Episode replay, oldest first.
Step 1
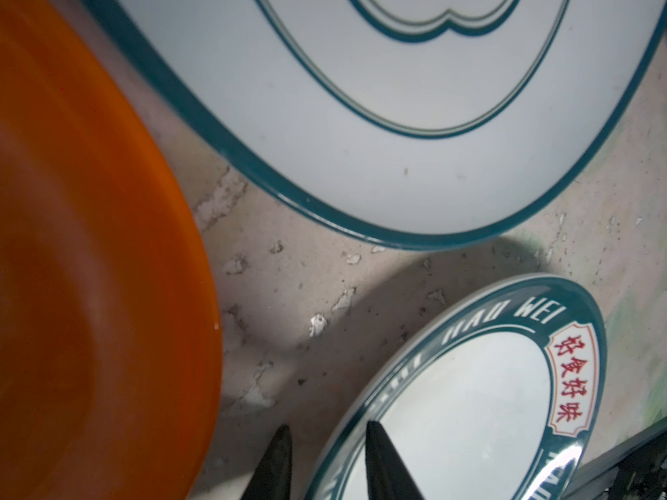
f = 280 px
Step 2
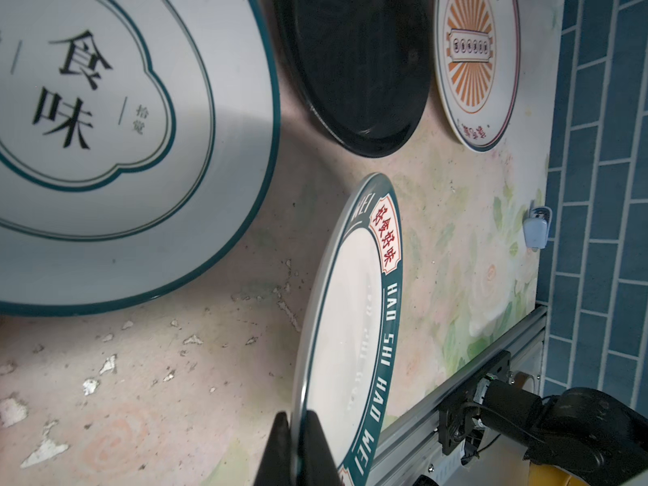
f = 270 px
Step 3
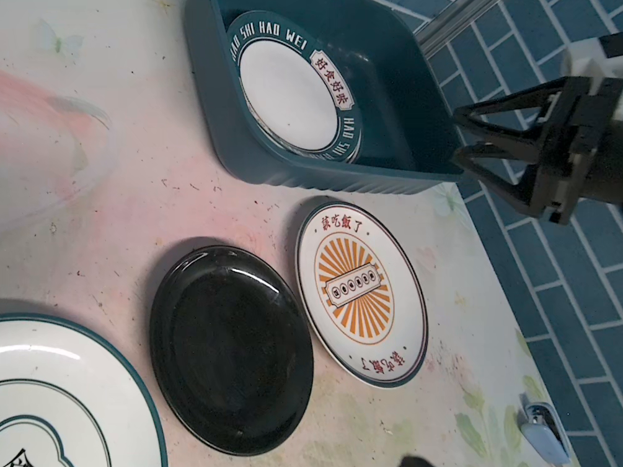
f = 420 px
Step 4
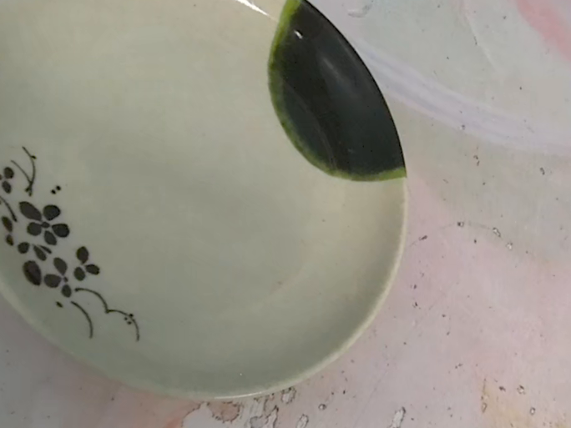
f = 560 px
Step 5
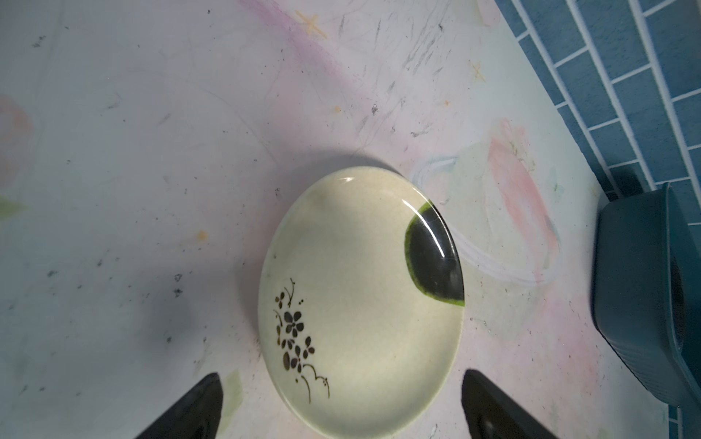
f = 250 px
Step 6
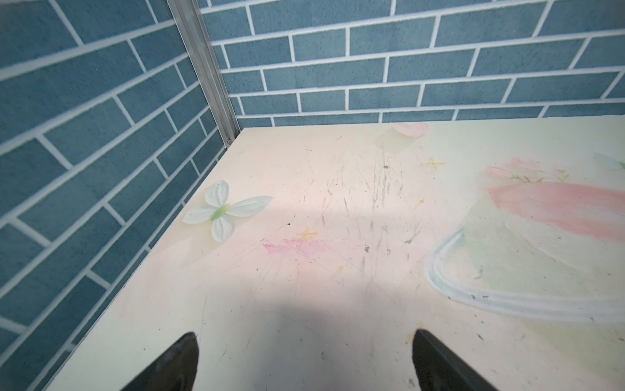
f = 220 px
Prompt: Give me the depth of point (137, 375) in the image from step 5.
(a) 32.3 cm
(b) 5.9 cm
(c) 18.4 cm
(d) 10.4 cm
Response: (d) 10.4 cm

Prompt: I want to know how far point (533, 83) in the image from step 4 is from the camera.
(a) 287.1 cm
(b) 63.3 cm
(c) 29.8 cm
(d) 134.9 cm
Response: (c) 29.8 cm

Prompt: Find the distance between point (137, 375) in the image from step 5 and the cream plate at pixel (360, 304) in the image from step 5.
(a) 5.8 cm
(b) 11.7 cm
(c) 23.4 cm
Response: (b) 11.7 cm

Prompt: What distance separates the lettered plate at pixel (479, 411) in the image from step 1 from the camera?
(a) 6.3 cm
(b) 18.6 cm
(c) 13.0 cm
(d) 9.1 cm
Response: (c) 13.0 cm

